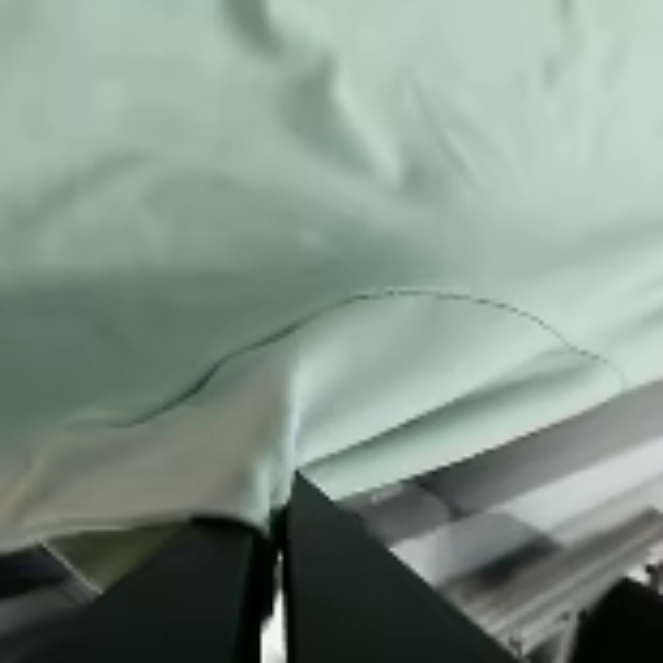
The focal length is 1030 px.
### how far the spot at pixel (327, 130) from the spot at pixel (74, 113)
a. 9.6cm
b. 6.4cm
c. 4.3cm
a. 9.6cm

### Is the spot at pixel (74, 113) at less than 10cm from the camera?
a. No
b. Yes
a. No

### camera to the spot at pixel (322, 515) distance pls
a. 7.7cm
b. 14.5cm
b. 14.5cm

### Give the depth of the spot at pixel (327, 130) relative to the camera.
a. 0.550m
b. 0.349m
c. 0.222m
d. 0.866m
b. 0.349m

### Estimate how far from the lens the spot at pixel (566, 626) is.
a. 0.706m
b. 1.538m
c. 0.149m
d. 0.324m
a. 0.706m

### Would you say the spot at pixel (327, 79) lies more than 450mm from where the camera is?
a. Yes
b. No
b. No

